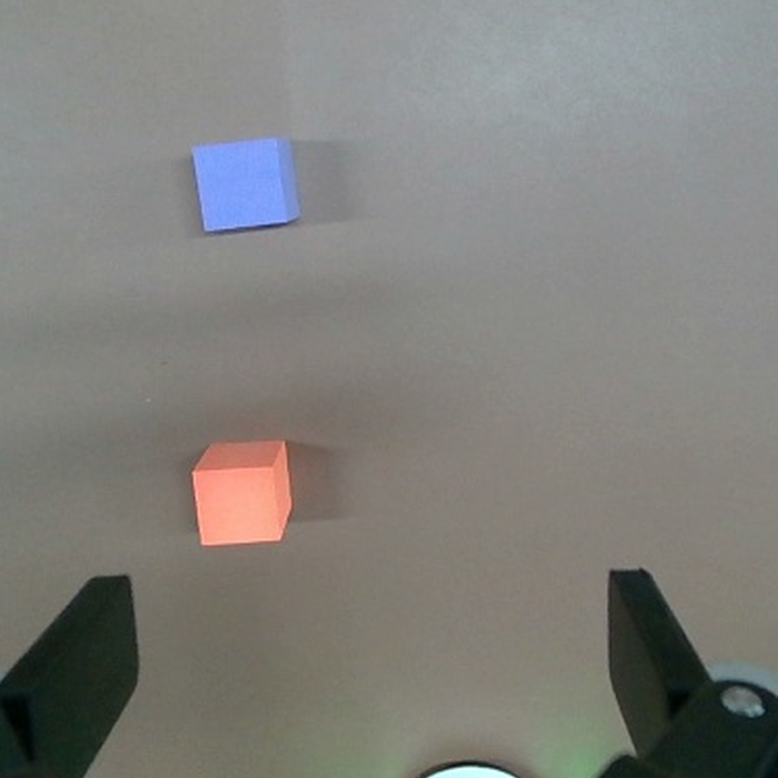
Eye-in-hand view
Right or left: which way to slide the gripper toward the blue block @ (246, 175)? Answer in a sentence.
The lateral correction needed for the blue block @ (246, 175) is to the left.
How much further along its pointing direction must the tool tip go to reach the level of the blue block @ (246, 175)? Answer in a sentence.
For the fingertips to be even with the blue block @ (246, 175), the arm must advance 41.8 cm.
